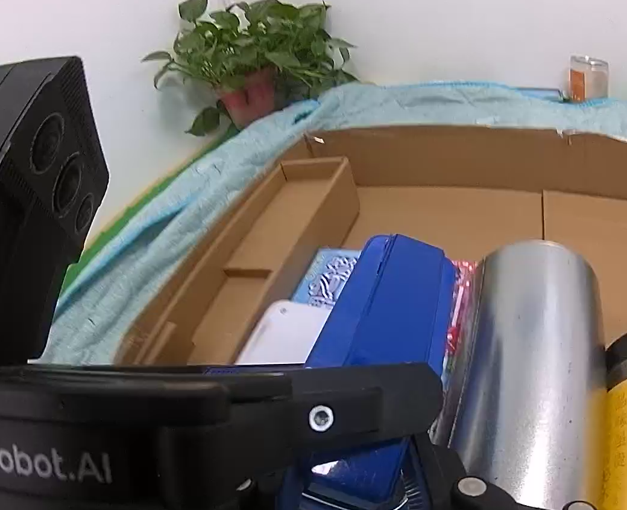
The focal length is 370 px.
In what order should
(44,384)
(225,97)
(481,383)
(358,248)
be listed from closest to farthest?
1. (44,384)
2. (481,383)
3. (358,248)
4. (225,97)

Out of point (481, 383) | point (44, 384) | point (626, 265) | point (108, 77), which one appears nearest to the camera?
point (44, 384)

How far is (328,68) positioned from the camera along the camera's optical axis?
85.0 cm

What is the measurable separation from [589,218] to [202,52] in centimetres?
79.3

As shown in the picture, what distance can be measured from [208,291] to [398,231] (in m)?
0.188

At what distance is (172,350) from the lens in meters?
0.259

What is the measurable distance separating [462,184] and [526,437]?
32.5 cm

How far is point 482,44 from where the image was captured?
2.234ft

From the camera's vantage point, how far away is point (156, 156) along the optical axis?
0.841 meters

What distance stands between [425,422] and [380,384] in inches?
0.84

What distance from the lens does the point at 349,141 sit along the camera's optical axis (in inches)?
16.13

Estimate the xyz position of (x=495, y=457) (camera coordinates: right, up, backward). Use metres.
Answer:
(0.067, -0.073, -0.109)

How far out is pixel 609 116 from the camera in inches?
18.84

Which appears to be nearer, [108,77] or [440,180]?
[440,180]

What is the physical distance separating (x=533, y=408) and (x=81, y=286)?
0.526 meters

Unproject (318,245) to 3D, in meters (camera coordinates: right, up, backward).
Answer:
(0.004, 0.008, -0.313)

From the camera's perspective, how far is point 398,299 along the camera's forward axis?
162 millimetres

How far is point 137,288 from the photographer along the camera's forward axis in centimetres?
43.0

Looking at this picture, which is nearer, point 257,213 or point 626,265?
point 626,265

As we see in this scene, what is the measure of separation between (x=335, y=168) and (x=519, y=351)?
10.55 inches

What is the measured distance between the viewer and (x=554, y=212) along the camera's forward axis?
306mm

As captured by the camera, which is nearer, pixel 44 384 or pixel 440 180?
pixel 44 384

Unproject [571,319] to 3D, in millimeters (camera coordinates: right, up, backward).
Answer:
(118, -26, -138)
